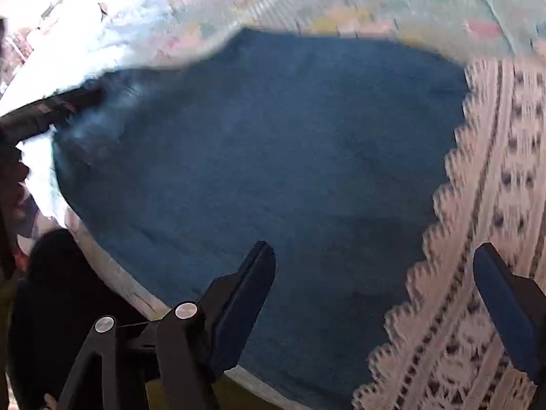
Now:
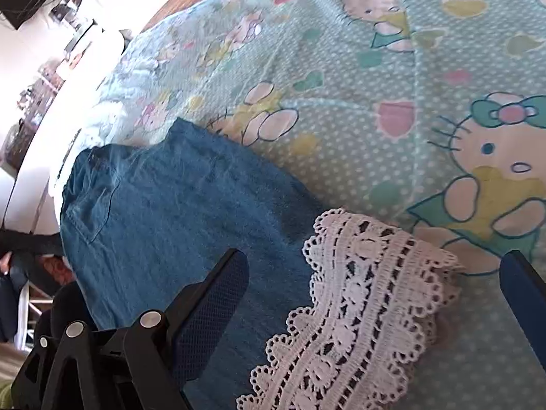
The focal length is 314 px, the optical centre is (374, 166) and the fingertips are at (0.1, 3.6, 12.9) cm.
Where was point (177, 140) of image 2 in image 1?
[243, 45]
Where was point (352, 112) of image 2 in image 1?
[446, 25]
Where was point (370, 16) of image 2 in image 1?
out of view
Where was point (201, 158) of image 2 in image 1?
[286, 53]
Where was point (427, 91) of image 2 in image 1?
[504, 17]
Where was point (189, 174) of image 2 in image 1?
[268, 68]
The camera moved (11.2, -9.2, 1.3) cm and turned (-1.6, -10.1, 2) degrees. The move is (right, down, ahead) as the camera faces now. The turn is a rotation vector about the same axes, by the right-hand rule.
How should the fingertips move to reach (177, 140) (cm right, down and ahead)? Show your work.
Same point in image 1: (243, 45)
Lens distortion: too large to triangulate
Depth by eye ≈ 26.2 cm
Right of the camera ≈ -19.2 cm
Down from the camera ≈ -2.6 cm
From the fingertips = (right, down, depth) - fingertips = (-19.2, -2.6, 26.2) - (0.1, 3.6, 12.9) = (-19.3, -6.2, 13.3) cm
Between the fingers? no
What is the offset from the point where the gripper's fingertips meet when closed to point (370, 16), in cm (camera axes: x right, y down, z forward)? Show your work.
Same point in image 1: out of view, so can't triangulate
Depth by eye ≈ 26.3 cm
Right of the camera ≈ -0.3 cm
Down from the camera ≈ -13.7 cm
From the fingertips = (right, down, depth) - fingertips = (-0.3, -13.7, 26.3) - (0.1, 3.6, 12.9) = (-0.4, -17.3, 13.4) cm
Between the fingers? no
